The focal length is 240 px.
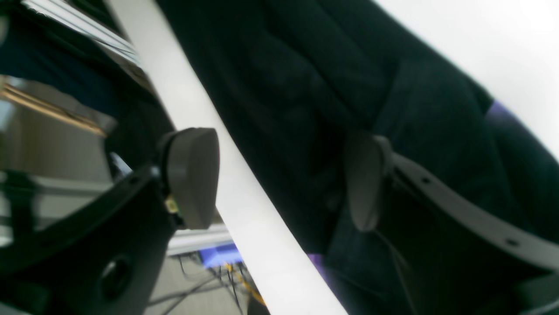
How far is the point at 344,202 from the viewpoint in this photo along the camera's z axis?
0.220m

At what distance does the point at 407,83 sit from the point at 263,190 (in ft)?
0.553

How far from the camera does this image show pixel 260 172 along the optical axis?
0.260m

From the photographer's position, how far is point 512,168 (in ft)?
0.601

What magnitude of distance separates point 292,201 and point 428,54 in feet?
0.599

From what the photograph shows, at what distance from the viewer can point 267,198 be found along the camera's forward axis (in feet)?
0.833

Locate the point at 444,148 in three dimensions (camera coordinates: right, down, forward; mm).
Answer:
(134, -8, 194)

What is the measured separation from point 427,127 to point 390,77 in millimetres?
55

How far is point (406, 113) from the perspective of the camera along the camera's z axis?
0.203 m

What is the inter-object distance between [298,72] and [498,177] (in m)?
0.193

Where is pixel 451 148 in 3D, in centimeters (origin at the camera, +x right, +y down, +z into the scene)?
(13.9, -0.8, 19.3)

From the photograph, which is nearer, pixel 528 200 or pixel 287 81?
pixel 528 200

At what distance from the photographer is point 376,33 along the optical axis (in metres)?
0.226

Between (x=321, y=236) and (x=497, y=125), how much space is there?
17.2 cm

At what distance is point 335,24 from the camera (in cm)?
23.9

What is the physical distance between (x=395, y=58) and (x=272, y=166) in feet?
0.507

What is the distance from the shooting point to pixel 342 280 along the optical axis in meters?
0.218

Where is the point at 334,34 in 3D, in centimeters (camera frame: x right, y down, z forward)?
(5.4, -12.1, 23.6)

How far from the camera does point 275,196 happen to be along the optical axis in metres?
0.251
